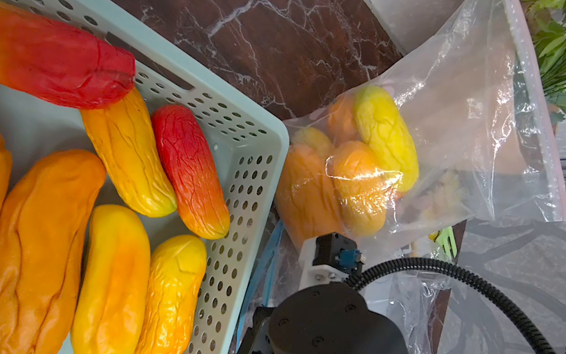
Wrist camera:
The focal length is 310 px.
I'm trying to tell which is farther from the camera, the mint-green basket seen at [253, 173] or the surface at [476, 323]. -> surface at [476, 323]
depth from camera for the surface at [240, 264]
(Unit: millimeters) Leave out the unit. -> 267
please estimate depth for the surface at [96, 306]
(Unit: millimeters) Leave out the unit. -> 214
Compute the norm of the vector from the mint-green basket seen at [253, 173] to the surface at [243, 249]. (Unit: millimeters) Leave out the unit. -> 71
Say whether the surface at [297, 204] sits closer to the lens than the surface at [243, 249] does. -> no
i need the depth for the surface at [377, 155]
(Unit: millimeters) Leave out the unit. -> 330
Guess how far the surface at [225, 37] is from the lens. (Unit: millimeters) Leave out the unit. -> 342
